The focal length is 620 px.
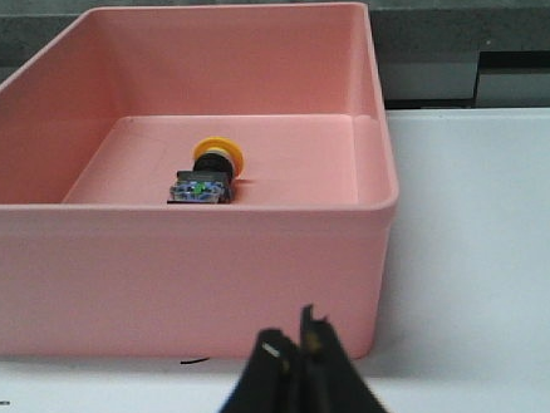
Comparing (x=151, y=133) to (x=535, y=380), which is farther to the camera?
(x=151, y=133)

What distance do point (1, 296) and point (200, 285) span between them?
98 mm

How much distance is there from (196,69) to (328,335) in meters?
0.475

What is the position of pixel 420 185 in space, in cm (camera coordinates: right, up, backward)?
(10.9, 1.6, -46.5)

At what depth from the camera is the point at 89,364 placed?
328mm

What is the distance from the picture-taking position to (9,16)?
0.554m

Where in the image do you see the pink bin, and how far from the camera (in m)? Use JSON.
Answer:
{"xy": [138, 257], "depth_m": 0.283}

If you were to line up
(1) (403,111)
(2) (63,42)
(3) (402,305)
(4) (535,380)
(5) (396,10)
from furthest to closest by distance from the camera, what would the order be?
(1) (403,111) → (5) (396,10) → (2) (63,42) → (3) (402,305) → (4) (535,380)

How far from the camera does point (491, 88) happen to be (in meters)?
0.571

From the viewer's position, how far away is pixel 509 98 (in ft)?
1.890

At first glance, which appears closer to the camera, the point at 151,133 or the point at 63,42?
the point at 63,42

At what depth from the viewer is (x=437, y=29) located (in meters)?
0.536

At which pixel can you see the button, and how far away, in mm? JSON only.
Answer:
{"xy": [206, 173], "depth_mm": 423}

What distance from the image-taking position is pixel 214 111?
574 mm

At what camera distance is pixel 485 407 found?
29.5 cm

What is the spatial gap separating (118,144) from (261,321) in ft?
0.929

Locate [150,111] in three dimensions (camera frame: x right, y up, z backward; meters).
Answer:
(-0.116, 0.089, -0.578)

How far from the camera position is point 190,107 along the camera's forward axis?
57.3 cm

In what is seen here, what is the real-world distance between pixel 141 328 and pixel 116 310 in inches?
0.64
